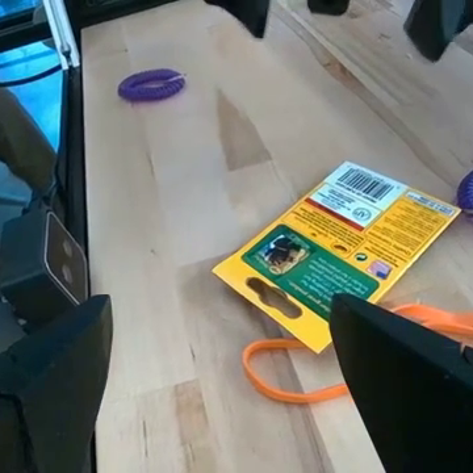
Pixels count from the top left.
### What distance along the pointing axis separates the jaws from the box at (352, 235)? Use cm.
11.6

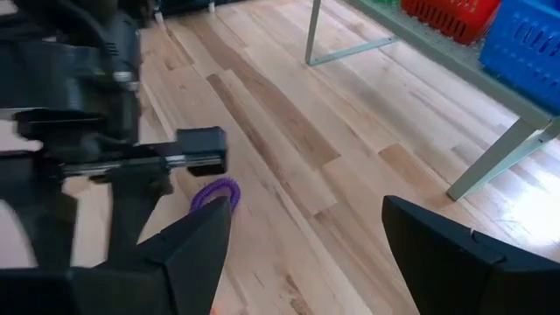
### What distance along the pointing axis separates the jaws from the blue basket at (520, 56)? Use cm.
13.4

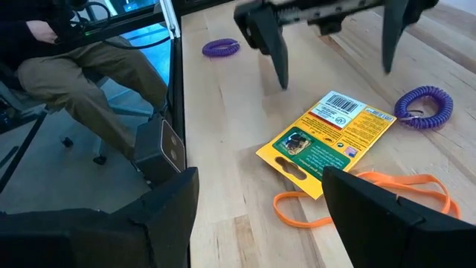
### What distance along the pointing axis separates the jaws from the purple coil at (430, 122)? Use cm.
10.9

